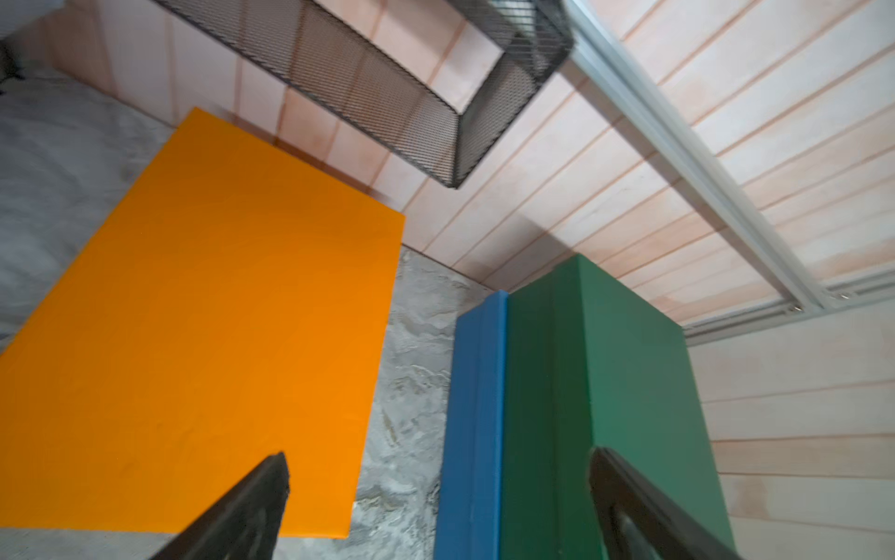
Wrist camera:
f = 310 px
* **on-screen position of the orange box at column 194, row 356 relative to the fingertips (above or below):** above
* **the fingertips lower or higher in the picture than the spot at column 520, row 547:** higher
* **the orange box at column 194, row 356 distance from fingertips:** 24.5cm
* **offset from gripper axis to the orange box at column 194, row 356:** 19.3cm left and 6.9cm down
